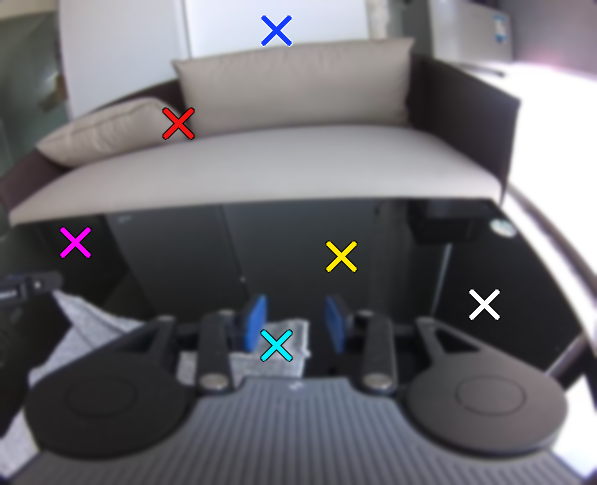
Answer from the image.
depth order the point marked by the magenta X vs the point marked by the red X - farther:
The point marked by the red X.
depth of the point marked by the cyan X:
17 centimetres.
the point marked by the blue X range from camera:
106 centimetres.
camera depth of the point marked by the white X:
19 centimetres.
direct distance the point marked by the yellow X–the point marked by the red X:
114 centimetres.
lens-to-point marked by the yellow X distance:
27 centimetres.
